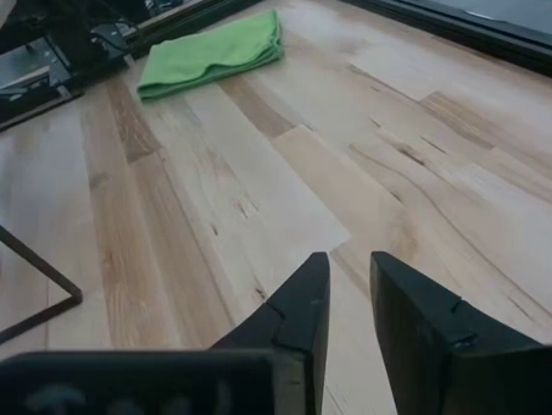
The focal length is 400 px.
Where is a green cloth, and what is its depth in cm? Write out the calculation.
Position in the image: (210, 55)
Opposite edges: (143, 75), (279, 33)
Apparent span = √((279 − 143)² + (75 − 33)²) = 142 px
Physical span ≈ 18.9 cm
Depth = focal length × physical span / apparent span = 400 × 18.9 / 142 = 53.2 cm
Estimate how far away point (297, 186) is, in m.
0.325
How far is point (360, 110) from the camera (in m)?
0.377
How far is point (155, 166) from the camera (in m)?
0.400
